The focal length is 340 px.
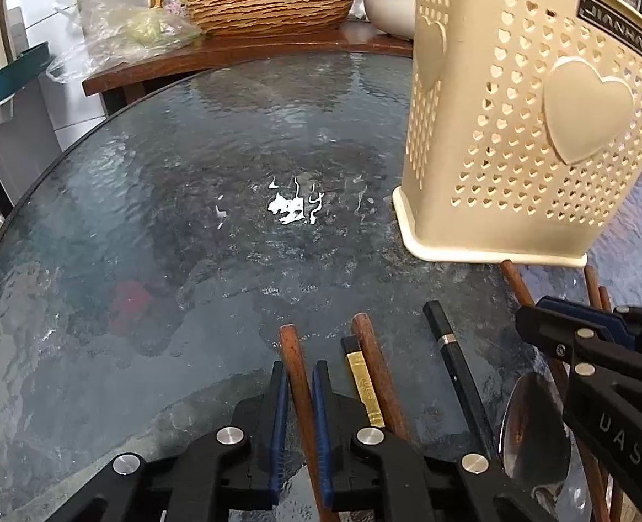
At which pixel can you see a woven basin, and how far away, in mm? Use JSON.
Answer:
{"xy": [270, 4], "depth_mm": 497}

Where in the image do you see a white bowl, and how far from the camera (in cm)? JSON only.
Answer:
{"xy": [389, 9], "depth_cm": 53.8}

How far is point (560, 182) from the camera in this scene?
13.1cm

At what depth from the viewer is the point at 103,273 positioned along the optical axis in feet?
0.540

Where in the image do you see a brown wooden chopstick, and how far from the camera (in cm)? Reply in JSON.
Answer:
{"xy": [298, 388], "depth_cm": 11.8}

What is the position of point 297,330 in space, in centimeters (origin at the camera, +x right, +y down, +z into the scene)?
(-1.0, 3.0, 14.5)

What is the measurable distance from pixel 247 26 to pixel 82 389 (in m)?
0.671

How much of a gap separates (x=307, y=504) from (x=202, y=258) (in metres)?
0.130

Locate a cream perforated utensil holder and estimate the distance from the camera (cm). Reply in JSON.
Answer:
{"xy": [524, 133], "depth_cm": 11.5}

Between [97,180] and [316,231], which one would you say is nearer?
[316,231]

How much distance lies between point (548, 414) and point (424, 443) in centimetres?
5.5

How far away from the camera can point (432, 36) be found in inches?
4.41

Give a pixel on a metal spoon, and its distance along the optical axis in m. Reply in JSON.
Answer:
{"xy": [535, 432], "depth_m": 0.102}

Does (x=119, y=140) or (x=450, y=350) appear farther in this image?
(x=119, y=140)

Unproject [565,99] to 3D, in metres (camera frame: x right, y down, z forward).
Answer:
(0.098, -0.066, 0.098)

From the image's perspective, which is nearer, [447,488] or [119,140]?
[447,488]

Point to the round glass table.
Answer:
(193, 222)

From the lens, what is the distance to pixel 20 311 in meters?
0.143

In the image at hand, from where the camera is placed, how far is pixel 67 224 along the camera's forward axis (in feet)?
0.636

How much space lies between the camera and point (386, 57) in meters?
0.481

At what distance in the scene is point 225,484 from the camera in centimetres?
6.2

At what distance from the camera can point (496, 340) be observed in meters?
0.143

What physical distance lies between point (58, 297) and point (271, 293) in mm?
128
